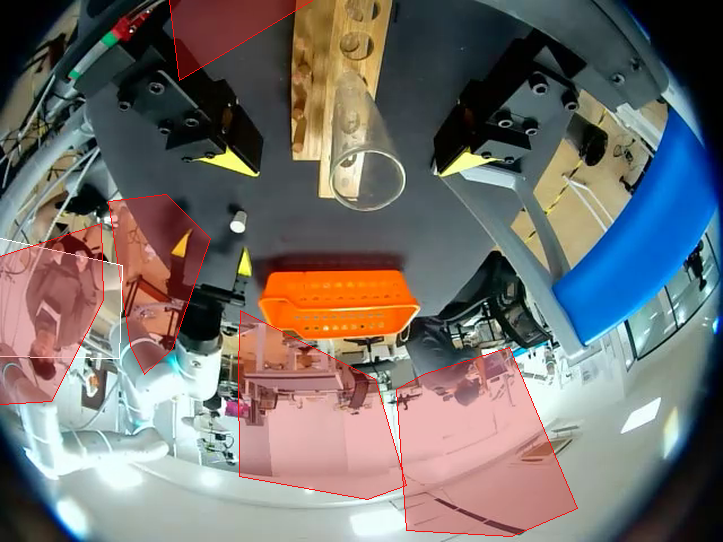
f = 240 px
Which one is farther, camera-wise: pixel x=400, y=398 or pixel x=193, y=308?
Pixel x=400, y=398
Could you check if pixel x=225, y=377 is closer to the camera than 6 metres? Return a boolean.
True
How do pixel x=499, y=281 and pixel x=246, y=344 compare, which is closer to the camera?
Pixel x=499, y=281
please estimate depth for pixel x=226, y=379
3.7 metres
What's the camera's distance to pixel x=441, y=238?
0.4 metres
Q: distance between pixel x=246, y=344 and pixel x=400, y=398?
2.8 metres
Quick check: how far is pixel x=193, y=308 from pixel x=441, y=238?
0.4 metres
